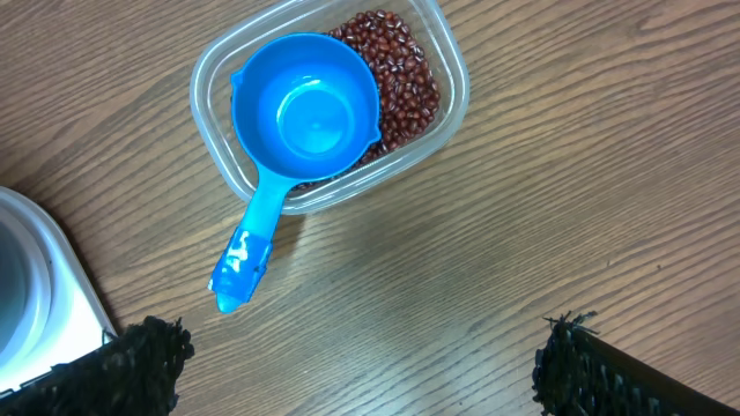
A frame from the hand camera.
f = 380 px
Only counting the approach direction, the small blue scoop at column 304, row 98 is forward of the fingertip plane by 0.20 meters.
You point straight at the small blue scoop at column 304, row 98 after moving 0.04 meters left and 0.03 meters up.
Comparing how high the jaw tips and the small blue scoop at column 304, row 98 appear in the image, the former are lower.
